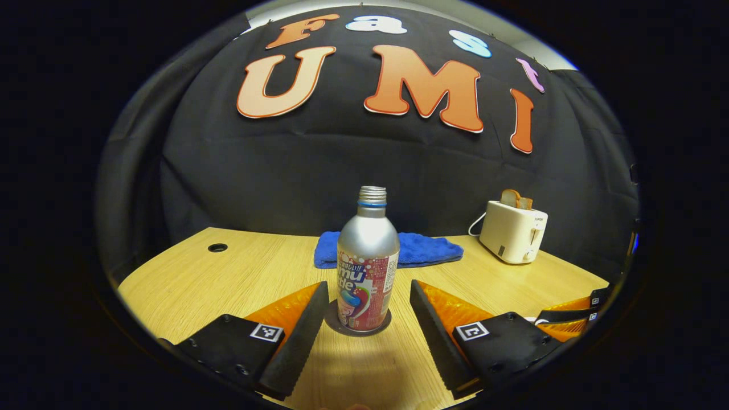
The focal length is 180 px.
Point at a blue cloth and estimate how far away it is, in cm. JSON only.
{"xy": [418, 251], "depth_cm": 36.0}
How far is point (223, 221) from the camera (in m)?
0.410
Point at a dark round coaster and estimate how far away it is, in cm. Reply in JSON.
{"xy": [360, 332], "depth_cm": 16.0}
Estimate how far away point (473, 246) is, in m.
0.455
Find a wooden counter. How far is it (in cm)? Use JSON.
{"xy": [228, 273], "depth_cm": 23.5}
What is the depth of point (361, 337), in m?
0.155
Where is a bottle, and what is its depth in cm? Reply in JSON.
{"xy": [367, 267], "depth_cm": 13.9}
